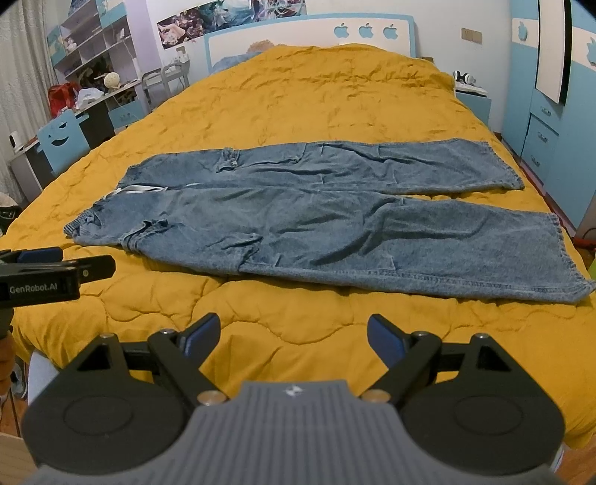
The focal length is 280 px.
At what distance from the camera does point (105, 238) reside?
1.355 feet

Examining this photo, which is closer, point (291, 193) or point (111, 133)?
point (291, 193)

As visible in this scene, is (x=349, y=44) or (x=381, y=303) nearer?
(x=381, y=303)

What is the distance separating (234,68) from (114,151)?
0.960 meters

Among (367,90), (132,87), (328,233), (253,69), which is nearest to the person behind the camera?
(328,233)

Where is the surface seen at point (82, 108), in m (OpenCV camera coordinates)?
(-2.036, -1.367, 1.798)

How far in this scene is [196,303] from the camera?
0.957 feet

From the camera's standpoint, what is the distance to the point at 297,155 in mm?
645

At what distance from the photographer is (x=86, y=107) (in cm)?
178.8

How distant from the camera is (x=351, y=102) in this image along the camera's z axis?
3.082ft

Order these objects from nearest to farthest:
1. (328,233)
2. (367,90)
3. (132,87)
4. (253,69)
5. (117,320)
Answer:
(117,320), (328,233), (367,90), (253,69), (132,87)

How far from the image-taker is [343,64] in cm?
128.7

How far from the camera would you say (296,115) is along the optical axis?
34.85 inches

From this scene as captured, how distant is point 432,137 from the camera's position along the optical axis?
648 millimetres

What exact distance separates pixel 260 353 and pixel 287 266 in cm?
13.4

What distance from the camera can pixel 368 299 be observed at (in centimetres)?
28.4

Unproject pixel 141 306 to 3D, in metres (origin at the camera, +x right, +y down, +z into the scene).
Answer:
(-0.178, 0.064, 0.282)

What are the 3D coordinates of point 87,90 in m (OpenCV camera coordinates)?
(-2.112, -1.629, 1.858)

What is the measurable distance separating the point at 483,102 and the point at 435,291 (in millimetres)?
1892

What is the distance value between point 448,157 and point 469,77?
1.617m

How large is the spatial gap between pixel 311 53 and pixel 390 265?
5.386 feet

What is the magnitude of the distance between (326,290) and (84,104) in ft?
9.774

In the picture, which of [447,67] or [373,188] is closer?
[373,188]
